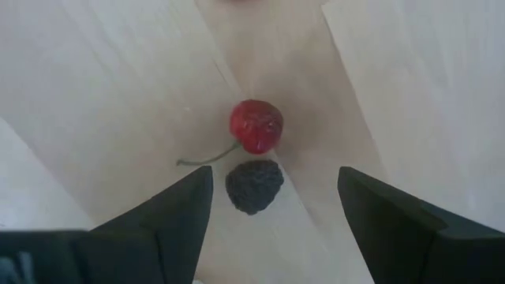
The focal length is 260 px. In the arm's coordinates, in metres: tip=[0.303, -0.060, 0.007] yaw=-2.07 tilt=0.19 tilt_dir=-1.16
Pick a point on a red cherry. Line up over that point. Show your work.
Red cherry: at (256, 121)
Where the gripper would land: (274, 180)
Error right in the picture ≈ -0.008 m
Error up in the picture ≈ 0.027 m
Picture right, in the arm's axes = (cos(yaw), sin(yaw)) = (cos(-2.07), sin(-2.07)) = (-0.479, -0.878)
Picture up, in the arm's axes = (-sin(yaw), cos(yaw)) = (0.878, -0.479)
Move = error right × picture right + error up × picture up = -0.008 × (-0.479, -0.878) + 0.027 × (0.878, -0.479) = (0.028, -0.006) m
New position = tip + move = (0.303, -0.060) + (0.028, -0.006) = (0.331, -0.066) m
Length of the move = √(0.028² + (-0.006)²) = 0.029 m
Lined up already (within 0.02 m)? 0.029 ≥ 0.02, so no
